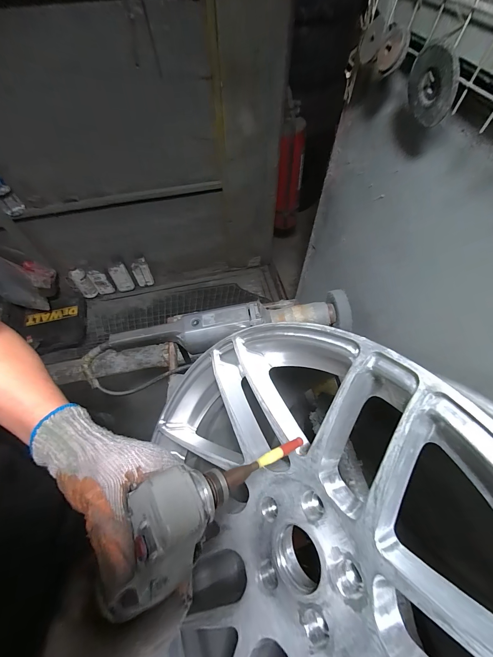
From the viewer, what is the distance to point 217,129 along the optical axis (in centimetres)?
112.4

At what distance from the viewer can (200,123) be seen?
3.612 feet

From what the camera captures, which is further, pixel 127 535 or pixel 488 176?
pixel 488 176

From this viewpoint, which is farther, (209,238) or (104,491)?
(209,238)

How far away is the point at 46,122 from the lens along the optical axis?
3.352 feet

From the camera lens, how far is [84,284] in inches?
53.97

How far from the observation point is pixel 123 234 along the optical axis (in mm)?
1259

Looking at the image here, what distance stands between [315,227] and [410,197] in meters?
0.362

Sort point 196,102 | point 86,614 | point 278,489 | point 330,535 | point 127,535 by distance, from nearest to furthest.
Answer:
point 127,535, point 86,614, point 330,535, point 278,489, point 196,102

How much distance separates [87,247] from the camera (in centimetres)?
125.7

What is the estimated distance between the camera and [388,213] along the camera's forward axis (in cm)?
57.0

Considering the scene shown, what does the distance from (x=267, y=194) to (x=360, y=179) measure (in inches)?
32.87

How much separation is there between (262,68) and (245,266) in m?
0.873

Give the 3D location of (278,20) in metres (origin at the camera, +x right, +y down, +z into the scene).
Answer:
(0.099, -0.944, 0.814)

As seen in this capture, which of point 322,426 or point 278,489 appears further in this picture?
point 278,489

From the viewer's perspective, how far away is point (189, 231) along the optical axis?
137.2 centimetres

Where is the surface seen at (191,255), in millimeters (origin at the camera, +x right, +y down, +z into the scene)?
(-306, -403, 1470)

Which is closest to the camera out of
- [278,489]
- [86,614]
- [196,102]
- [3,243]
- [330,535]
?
[86,614]

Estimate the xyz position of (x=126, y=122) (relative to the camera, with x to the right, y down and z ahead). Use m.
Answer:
(-0.497, -0.855, 1.101)

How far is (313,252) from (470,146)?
1.817 feet

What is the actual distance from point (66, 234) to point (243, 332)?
1236mm

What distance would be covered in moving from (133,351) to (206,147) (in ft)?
3.413

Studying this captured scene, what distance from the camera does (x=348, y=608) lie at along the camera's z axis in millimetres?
265
